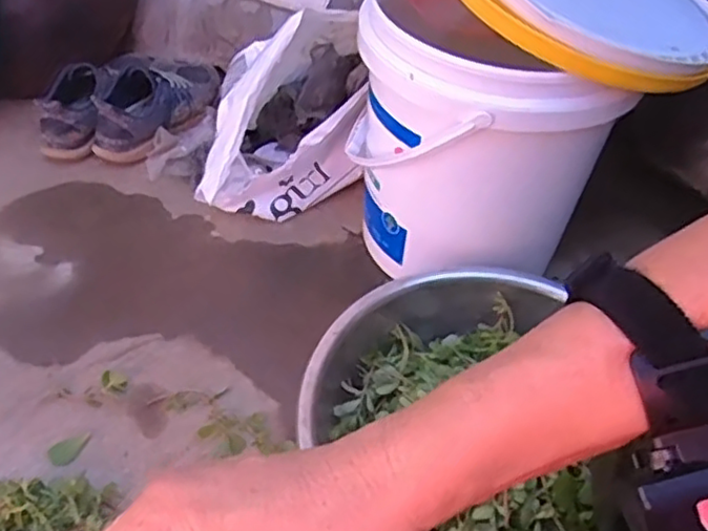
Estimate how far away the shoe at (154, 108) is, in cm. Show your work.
Opposite edges: (92, 151), (213, 66)
Real size parallel to the image plane ≈ 22.2 cm
Apparent size = √((213 − 92)² + (151 − 66)²) = 148 px
Focal length ≈ 690 px
Distance from the camera = focal length × real size ÷ apparent size = 690 × 22.2 ÷ 148 = 103.5 cm
